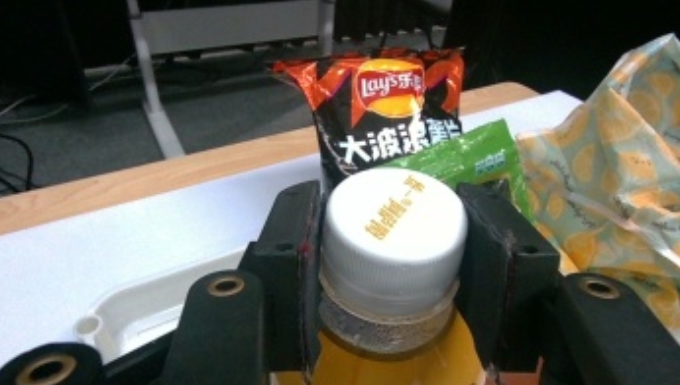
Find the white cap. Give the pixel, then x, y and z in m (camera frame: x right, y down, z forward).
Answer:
[396, 232], at (0.012, 0.008, 0.088)

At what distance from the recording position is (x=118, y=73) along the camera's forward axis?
187.9 cm

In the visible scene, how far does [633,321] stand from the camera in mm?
61

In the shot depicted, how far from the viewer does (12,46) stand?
55.51 inches

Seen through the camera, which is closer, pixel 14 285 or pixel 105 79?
pixel 14 285

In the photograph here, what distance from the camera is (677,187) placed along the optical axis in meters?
0.315

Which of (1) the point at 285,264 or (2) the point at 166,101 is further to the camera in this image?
(2) the point at 166,101

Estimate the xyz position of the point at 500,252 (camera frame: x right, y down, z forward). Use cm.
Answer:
(2.9, 1.1, 7.7)

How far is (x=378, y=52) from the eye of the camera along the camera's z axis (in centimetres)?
34.9

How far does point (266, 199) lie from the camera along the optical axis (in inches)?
16.96

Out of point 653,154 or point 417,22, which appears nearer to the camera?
point 653,154

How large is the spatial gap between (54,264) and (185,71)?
1.834 m

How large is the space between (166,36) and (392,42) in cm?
132.9

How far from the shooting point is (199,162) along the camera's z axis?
0.494m

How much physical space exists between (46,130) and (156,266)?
5.115 ft

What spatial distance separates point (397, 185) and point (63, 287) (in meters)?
0.331

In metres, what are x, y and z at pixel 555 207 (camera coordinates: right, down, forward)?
(0.194, 0.013, 0.379)

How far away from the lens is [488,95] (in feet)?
2.322
